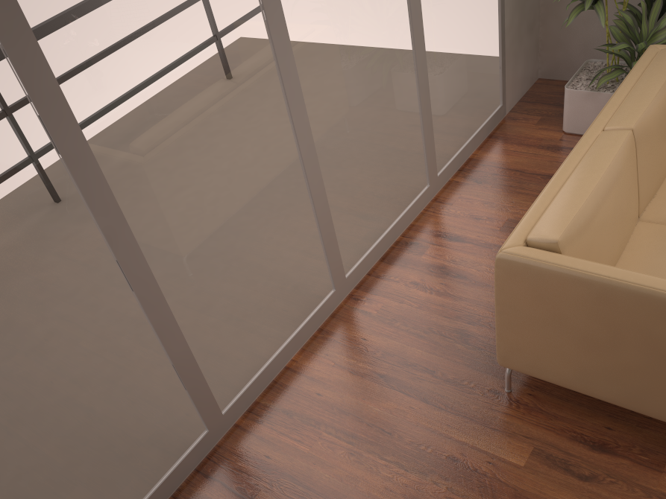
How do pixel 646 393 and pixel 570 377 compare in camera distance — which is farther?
pixel 570 377

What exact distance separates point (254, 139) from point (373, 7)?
958mm

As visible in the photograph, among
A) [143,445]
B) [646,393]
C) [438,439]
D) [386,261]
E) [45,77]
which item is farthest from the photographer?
[386,261]

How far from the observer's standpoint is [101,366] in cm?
233

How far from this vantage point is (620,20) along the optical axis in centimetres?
390

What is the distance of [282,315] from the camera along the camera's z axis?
3.15 m

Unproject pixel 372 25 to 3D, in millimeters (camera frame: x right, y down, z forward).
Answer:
(185, -1044, 3219)

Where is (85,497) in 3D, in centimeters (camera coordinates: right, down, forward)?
(-94, 93, 239)

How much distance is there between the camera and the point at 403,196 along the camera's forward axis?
385 cm

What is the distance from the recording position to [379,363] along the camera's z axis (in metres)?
3.18

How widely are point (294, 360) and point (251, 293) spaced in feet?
1.81

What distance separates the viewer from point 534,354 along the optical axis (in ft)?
8.67

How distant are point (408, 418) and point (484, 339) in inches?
23.1

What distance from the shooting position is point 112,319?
233 centimetres

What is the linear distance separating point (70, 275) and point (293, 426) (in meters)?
1.29

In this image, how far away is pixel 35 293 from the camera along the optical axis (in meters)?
2.06

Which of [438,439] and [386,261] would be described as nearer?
[438,439]

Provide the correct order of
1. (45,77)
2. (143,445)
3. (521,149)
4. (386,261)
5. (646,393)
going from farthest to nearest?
(521,149) > (386,261) > (143,445) > (646,393) > (45,77)

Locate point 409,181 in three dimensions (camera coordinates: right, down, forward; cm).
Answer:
(44, -39, 387)

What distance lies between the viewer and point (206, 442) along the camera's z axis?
2.89 m

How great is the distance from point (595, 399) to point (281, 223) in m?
1.57

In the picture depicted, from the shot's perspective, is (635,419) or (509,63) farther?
(509,63)

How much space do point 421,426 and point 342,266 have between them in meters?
1.00
